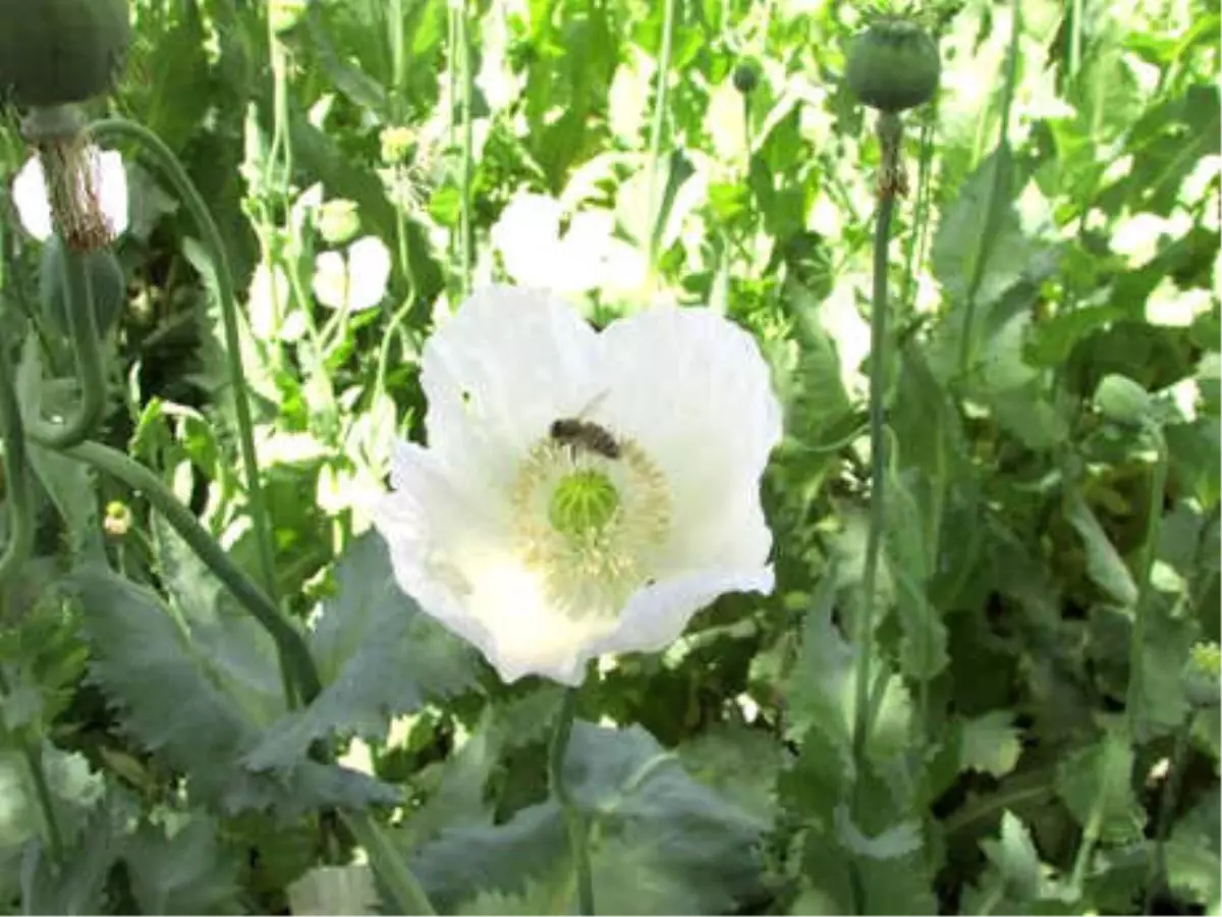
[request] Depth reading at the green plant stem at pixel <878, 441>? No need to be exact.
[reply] The depth is 98 centimeters.
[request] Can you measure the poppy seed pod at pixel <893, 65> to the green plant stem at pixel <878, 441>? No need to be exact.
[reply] My estimate is 13 centimeters.
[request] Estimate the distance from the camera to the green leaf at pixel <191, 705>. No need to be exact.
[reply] Around 100 centimeters.
